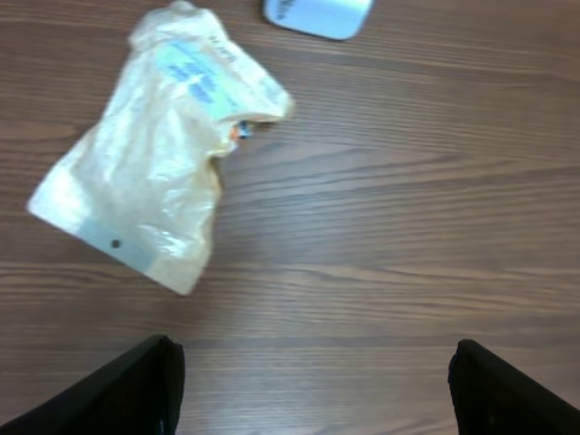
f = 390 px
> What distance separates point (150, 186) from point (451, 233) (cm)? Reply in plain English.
As the crow flies, point (150, 186) to point (451, 233) is 30.4 cm.
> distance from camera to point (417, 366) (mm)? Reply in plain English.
From the lens, point (417, 366) is about 410 mm away.
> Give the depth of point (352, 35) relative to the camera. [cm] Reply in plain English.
The distance between the lens and point (352, 35) is 37.7 cm.
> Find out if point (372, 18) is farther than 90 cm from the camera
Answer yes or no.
No
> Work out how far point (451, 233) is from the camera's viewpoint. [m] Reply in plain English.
From the lens, point (451, 233) is about 0.413 m away.
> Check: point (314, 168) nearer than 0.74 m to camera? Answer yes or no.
Yes
